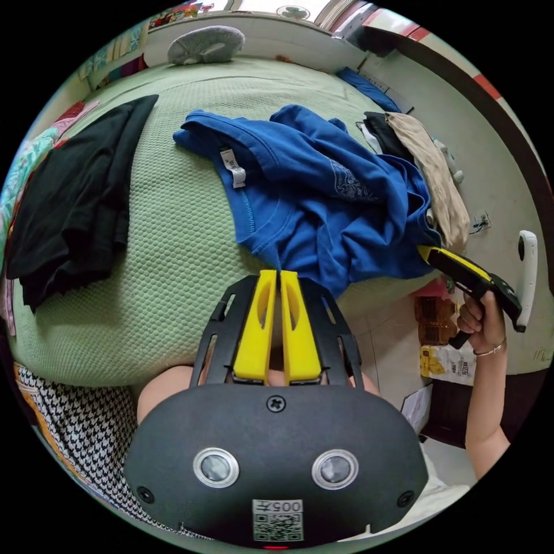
Find which of point (400, 340) and point (217, 279) lies farther from the camera.
Answer:
point (400, 340)
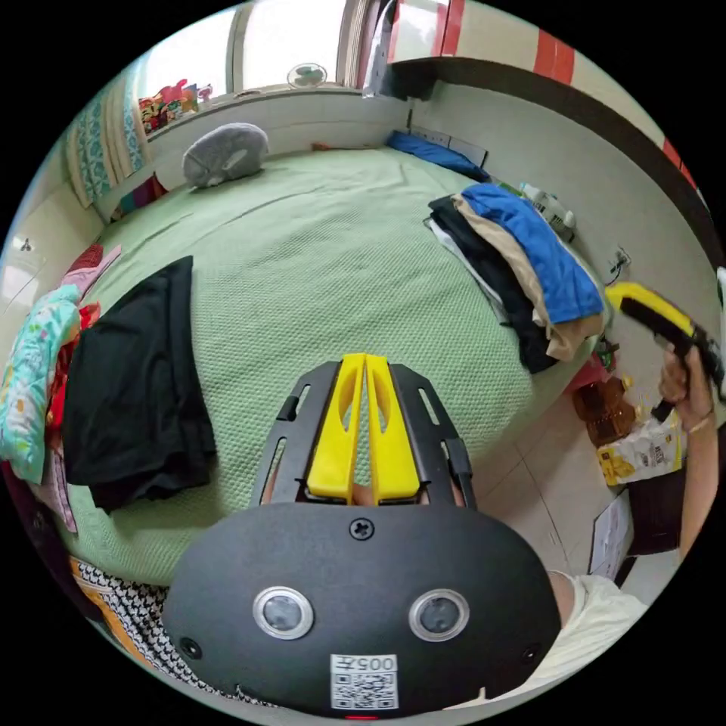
Find which of point (380, 299) and point (336, 222) lies farther from the camera.
Answer:
point (336, 222)
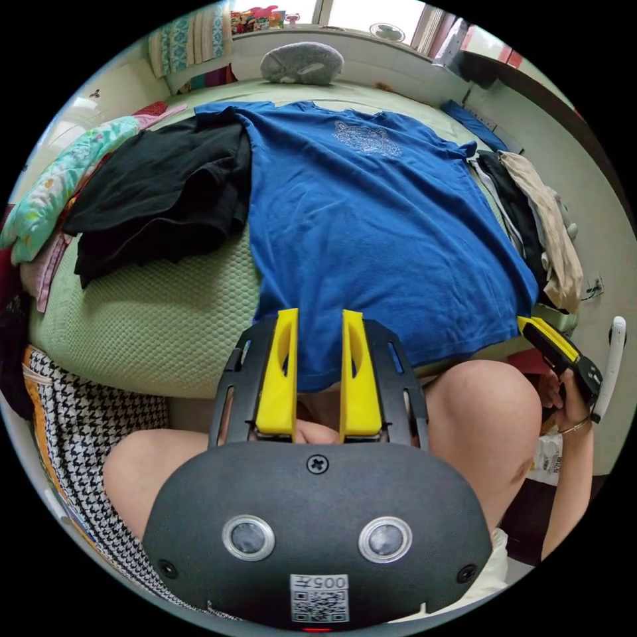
Find which of point (173, 352) and point (297, 170) lies farther from the camera.
Answer:
point (297, 170)
